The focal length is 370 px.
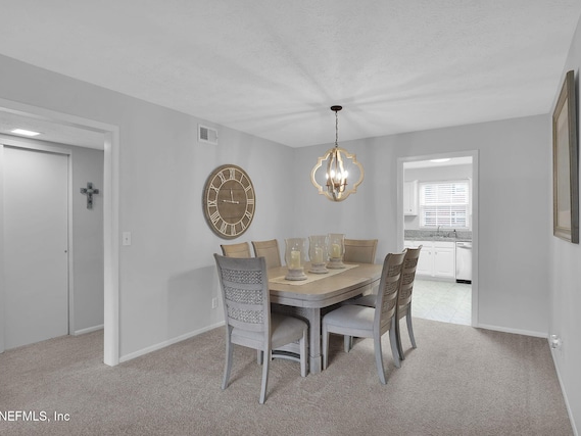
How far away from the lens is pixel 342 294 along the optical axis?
9.23ft

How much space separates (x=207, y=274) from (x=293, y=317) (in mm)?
1382

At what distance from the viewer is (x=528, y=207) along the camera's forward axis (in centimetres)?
391

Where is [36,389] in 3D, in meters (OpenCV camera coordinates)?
(-1.84, 1.24, 2.63)

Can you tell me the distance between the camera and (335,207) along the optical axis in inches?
206

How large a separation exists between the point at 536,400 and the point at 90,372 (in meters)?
3.28

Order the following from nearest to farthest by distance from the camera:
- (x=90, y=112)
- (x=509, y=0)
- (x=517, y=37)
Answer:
1. (x=509, y=0)
2. (x=517, y=37)
3. (x=90, y=112)

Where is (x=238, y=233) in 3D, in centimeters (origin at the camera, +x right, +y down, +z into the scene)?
(-63, 19, 445)

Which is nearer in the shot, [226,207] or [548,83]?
[548,83]

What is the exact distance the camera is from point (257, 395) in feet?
8.34

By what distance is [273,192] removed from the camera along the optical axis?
5.11m

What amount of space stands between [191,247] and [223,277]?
51.6 inches

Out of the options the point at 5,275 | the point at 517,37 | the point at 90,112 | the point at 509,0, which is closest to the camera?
the point at 509,0

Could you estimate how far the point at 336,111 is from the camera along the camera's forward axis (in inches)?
146

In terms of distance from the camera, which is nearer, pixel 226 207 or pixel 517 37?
pixel 517 37

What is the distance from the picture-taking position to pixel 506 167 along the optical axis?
158 inches

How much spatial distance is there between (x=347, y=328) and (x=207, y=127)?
2.56 metres

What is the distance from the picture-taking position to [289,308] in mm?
3223

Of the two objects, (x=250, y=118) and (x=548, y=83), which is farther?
(x=250, y=118)

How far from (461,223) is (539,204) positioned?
11.7ft

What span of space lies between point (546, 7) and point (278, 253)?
3028 mm

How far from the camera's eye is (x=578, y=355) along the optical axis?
197 centimetres

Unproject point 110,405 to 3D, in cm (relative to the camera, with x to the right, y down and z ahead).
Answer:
(-118, 124, 240)
